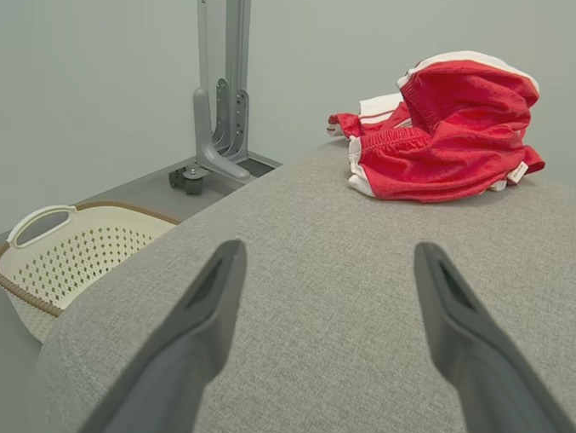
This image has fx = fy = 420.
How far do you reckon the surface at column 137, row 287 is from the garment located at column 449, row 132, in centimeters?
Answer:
approximately 29.2 cm
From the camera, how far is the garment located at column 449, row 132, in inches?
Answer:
approximately 14.6 in
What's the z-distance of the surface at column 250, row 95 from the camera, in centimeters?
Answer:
approximately 107.2 cm
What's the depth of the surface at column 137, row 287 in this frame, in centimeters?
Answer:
approximately 29.6 cm
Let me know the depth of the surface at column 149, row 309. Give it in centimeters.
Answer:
approximately 27.7 cm
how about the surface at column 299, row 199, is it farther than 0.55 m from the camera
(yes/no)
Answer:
no
